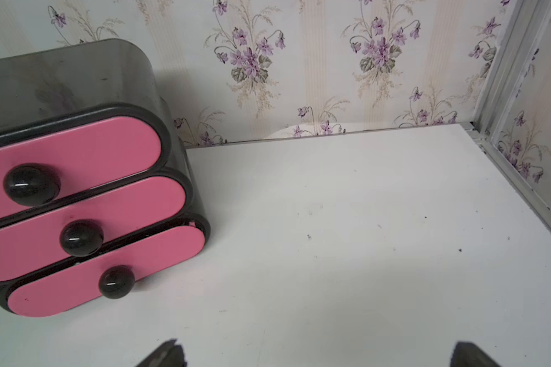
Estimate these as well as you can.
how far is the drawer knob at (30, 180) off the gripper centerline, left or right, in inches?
Left 8.0 inches.
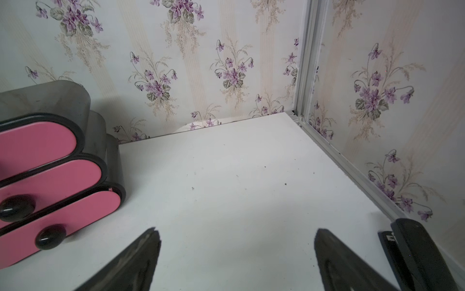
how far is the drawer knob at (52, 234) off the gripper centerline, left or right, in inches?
Left 10.3 inches.
